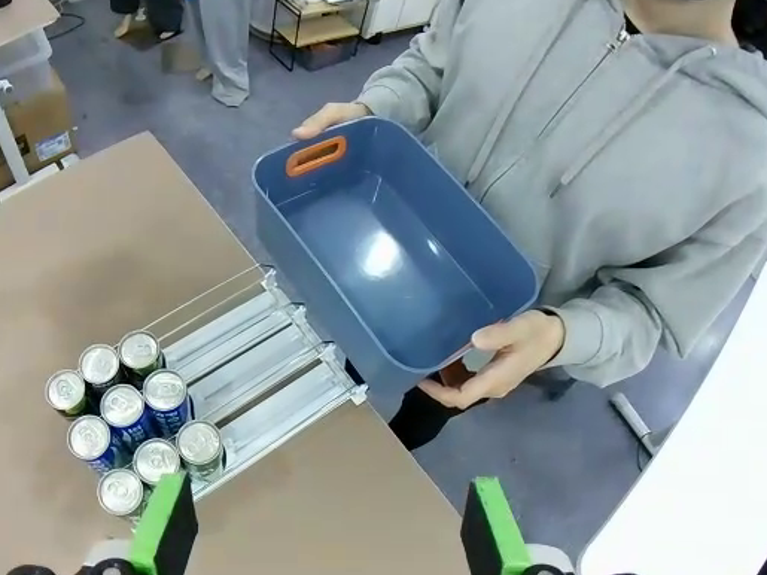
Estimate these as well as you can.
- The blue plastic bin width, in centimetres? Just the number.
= 28.8
